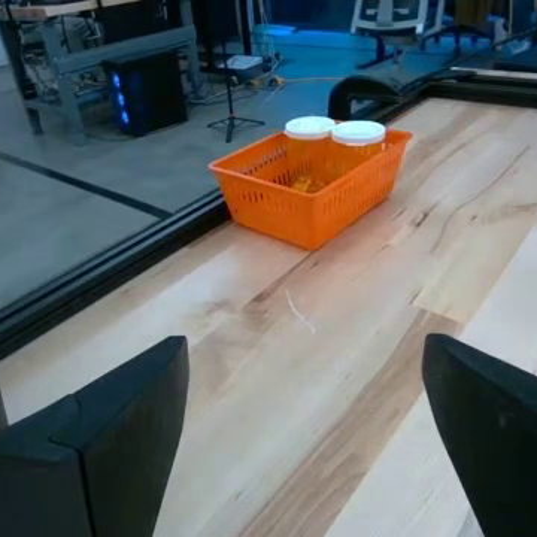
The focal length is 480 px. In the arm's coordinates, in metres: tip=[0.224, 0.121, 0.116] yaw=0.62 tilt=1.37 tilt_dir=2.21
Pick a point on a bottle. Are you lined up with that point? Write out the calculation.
Bottle: pixel (308, 132)
Where the gripper would land if lowered vertically: below the picture
Gap right in the picture: about 0.021 m
Gap up in the picture: about 0.341 m
Picture right, in the arm's axes = (cos(yaw), sin(yaw)) = (cos(0.62), sin(0.62)) = (0.814, 0.581)
Picture up, in the arm's axes = (-sin(yaw), cos(yaw)) = (-0.581, 0.814)
Move = gap right * picture right + gap up * picture up = 0.021 * (0.814, 0.581) + 0.341 * (-0.581, 0.814) = (-0.181, 0.290) m
New position = tip + move = (0.224, 0.121) + (-0.181, 0.290) = (0.043, 0.411) m
Distance to move = sqrt((-0.181)^2 + 0.290^2) = 0.342 m
Lined up (within 0.02 m)? 0.342 >= 0.02, so no
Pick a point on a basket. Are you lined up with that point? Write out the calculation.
Basket: pixel (303, 218)
Where the gripper would land if lowered vertically: below the picture
Gap right in the picture: about 0.012 m
Gap up in the picture: about 0.252 m
Picture right, in the arm's axes = (cos(yaw), sin(yaw)) = (cos(0.62), sin(0.62)) = (0.814, 0.581)
Picture up, in the arm's axes = (-sin(yaw), cos(yaw)) = (-0.581, 0.814)
Move = gap right * picture right + gap up * picture up = 0.012 * (0.814, 0.581) + 0.252 * (-0.581, 0.814) = (-0.137, 0.212) m
New position = tip + move = (0.224, 0.121) + (-0.137, 0.212) = (0.087, 0.333) m
Distance to move = sqrt((-0.137)^2 + 0.212^2) = 0.252 m
Lined up (within 0.02 m)? 0.252 >= 0.02, so no
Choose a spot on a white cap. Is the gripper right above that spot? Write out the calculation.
White cap: pixel (354, 133)
Where the gripper would land if lowered vertically: below the picture
Gap right in the picture: about 0.060 m
Gap up in the picture: about 0.326 m
Picture right, in the arm's axes = (cos(yaw), sin(yaw)) = (cos(0.62), sin(0.62)) = (0.814, 0.581)
Picture up, in the arm's axes = (-sin(yaw), cos(yaw)) = (-0.581, 0.814)
Move = gap right * picture right + gap up * picture up = 0.060 * (0.814, 0.581) + 0.326 * (-0.581, 0.814) = (-0.141, 0.300) m
New position = tip + move = (0.224, 0.121) + (-0.141, 0.300) = (0.083, 0.421) m
Distance to move = sqrt((-0.141)^2 + 0.300^2) = 0.331 m
Lined up (within 0.02 m)? 0.331 >= 0.02, so no
